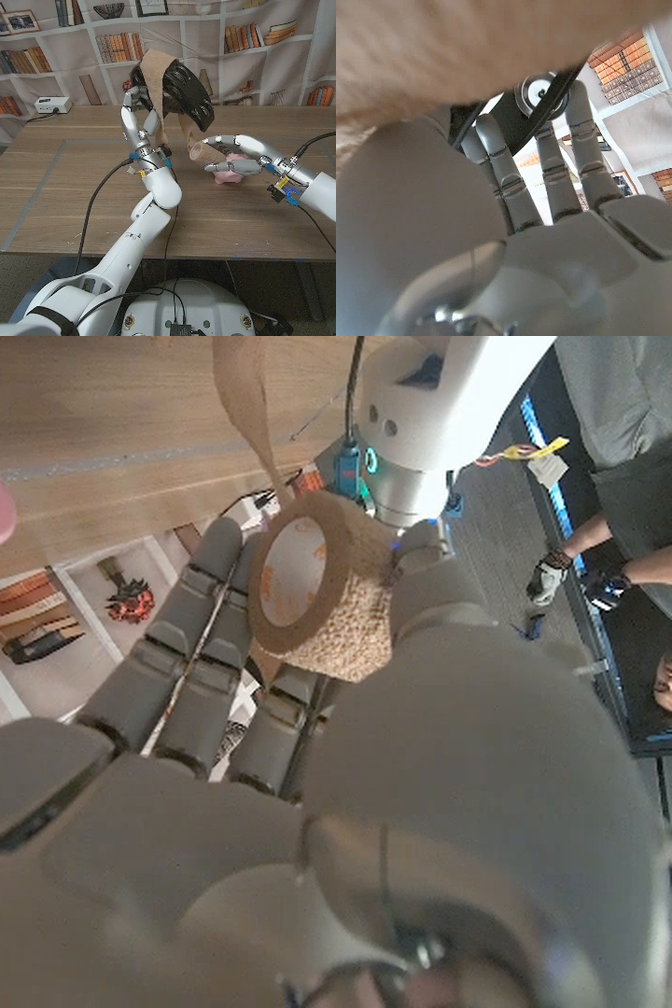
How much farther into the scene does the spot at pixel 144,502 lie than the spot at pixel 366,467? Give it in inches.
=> 13.7 inches
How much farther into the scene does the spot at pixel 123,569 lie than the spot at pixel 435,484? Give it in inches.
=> 17.8 inches
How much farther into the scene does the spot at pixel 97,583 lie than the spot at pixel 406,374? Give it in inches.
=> 17.8 inches
